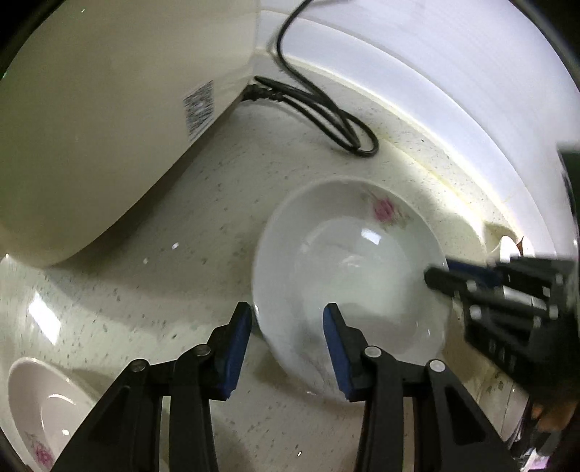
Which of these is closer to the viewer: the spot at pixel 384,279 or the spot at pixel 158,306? The spot at pixel 158,306
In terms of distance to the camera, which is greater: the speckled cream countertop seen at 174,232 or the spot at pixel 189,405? The speckled cream countertop seen at 174,232
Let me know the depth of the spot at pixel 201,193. 13.3 cm
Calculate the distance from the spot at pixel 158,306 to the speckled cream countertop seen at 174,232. 4.4 cm
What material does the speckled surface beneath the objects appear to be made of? Stone or a stone-like material
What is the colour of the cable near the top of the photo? The cable is black.
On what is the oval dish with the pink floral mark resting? On the speckled countertop
